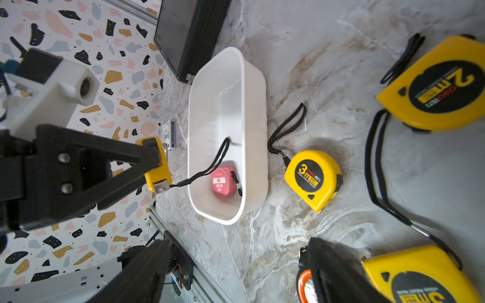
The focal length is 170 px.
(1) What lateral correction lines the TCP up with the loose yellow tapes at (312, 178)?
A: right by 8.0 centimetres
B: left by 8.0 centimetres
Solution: A
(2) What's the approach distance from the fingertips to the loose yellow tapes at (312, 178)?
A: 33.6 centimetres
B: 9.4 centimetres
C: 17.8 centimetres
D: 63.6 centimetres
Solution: B
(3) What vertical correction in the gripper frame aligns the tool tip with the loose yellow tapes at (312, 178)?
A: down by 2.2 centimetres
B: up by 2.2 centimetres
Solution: A
